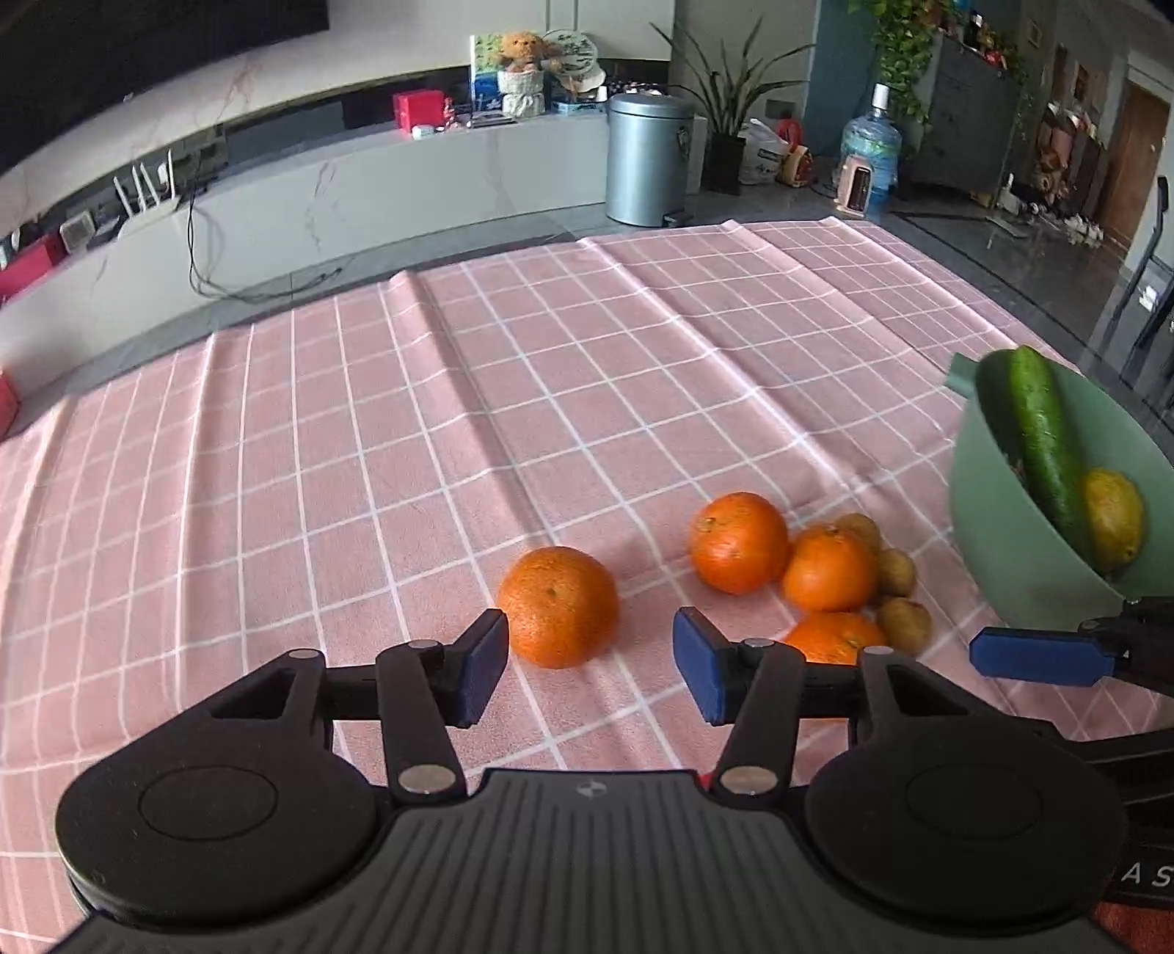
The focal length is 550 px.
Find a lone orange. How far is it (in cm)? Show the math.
Position in the image: (559, 606)
Edges: (541, 548), (579, 665)
Size in pixels = √((579 - 541)² + (665 - 548)²) = 123 px
Real size ≈ 4.6 cm
Depth = focal length · real size / size in pixels = 550 · 4.6 / 123 = 20.6 cm
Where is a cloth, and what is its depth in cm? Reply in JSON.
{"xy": [513, 366], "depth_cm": 34.1}
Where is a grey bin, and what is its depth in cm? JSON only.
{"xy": [650, 156], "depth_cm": 132.9}
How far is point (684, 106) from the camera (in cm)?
125.6
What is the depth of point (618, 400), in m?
0.321
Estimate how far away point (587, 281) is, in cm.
42.0
